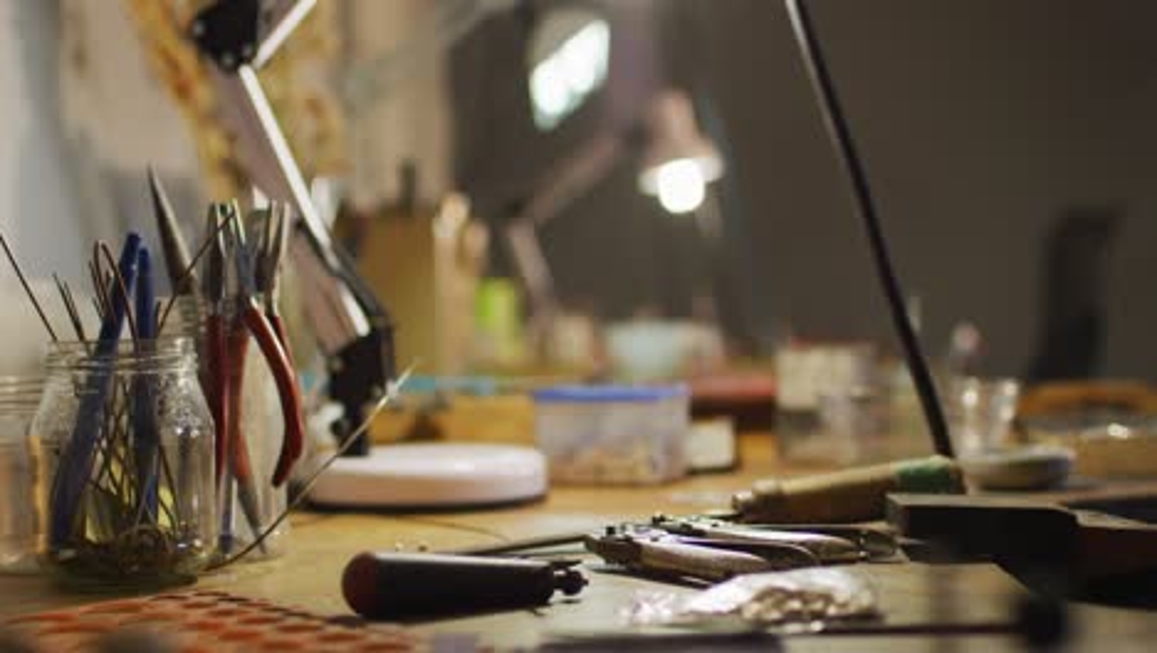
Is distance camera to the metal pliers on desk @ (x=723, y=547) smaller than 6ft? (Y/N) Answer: Y
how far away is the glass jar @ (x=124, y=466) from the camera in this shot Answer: about 3.7ft
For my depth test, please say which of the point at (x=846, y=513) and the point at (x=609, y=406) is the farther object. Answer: the point at (x=609, y=406)
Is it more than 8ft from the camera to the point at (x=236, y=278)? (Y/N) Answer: N
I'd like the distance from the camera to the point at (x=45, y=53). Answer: about 4.8ft
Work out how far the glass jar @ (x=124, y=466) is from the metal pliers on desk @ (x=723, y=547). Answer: about 0.9ft
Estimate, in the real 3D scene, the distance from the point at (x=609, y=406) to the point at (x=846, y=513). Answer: about 1.0ft
